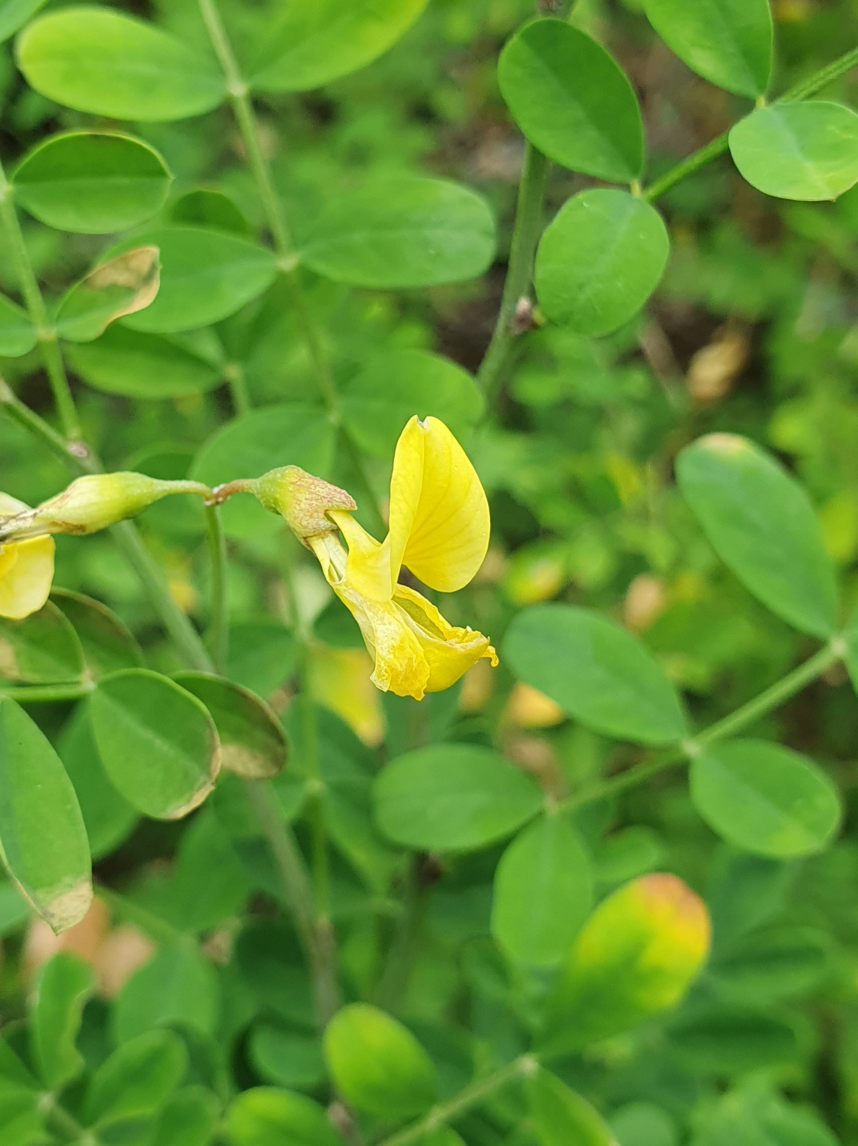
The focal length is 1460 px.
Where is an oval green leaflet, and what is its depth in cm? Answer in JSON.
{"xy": [761, 527], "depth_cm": 14.6}
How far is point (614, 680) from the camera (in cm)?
14.7
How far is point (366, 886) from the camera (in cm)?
16.7
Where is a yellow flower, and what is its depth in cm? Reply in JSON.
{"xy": [424, 550], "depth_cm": 10.4}
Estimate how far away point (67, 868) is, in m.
0.11
